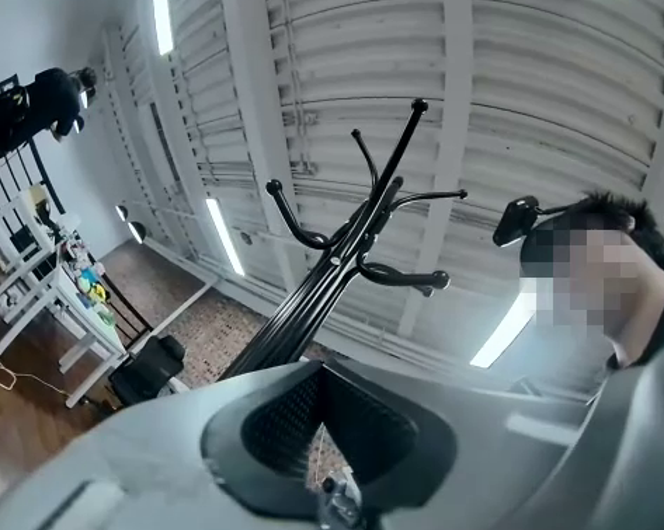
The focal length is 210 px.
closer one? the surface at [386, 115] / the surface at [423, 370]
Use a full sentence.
Of the surface at [386, 115] and the surface at [423, 370], the shallower in depth is the surface at [386, 115].
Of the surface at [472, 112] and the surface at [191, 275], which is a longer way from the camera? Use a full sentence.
Seen from the camera, of the surface at [472, 112] and the surface at [191, 275] the further one is the surface at [191, 275].
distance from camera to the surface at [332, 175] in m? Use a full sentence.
Seen from the camera, the surface at [332, 175] lies at a depth of 2.01 m.
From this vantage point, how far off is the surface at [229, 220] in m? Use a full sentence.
The depth of the surface at [229, 220] is 3.34 m.
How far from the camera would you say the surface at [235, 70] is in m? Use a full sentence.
The distance between the lens and the surface at [235, 70] is 1.35 m.
